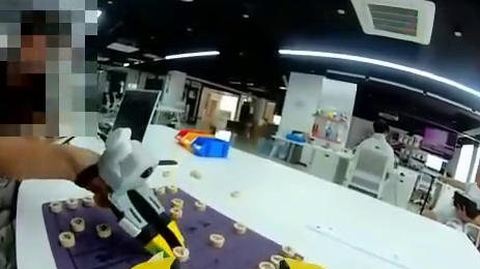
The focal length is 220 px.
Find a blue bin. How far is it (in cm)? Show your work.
Position in the image: (206, 146)
Edge pixels: (192, 146), (228, 148)
Size in the image = √((228 - 192)² + (148 - 146)²) = 36 px
Physical size ≈ 17.7 cm
Distance = focal length × physical size / size in the image = 220 × 17.7 / 36 = 108.2 cm
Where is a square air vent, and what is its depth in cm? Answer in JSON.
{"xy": [388, 22], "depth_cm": 156.5}
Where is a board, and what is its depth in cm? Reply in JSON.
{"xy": [91, 266], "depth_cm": 23.4}
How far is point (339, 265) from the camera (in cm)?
35.3
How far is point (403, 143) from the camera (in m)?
4.16
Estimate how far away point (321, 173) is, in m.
3.08
